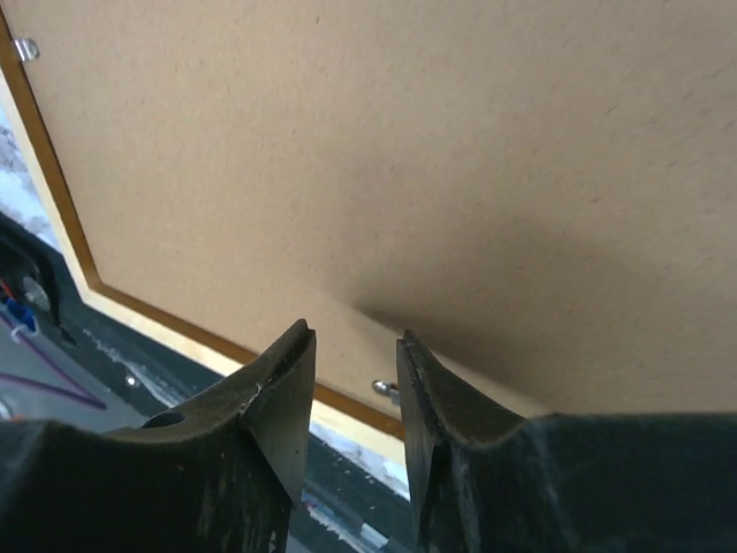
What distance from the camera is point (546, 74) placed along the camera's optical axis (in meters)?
0.104

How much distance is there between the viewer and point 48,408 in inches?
20.77

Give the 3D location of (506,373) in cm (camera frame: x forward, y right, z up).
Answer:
(14.6, 4.3, -3.0)

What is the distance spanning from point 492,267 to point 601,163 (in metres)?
0.039

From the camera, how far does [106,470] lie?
0.136ft

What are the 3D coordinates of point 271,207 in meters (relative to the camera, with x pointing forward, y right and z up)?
(0.161, -0.036, 0.026)

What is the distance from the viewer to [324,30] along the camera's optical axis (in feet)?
0.400

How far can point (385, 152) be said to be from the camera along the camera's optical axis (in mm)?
129

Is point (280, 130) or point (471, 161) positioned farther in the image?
point (280, 130)

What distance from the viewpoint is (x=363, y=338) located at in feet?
0.556

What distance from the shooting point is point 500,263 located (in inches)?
5.00

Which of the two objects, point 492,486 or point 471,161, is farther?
point 471,161

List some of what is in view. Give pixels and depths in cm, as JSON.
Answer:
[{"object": "board", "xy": [403, 151], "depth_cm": 12.6}]

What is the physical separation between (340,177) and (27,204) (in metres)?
0.270

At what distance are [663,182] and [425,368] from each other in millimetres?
70

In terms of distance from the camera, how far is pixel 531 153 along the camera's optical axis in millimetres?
114

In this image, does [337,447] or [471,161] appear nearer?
[471,161]
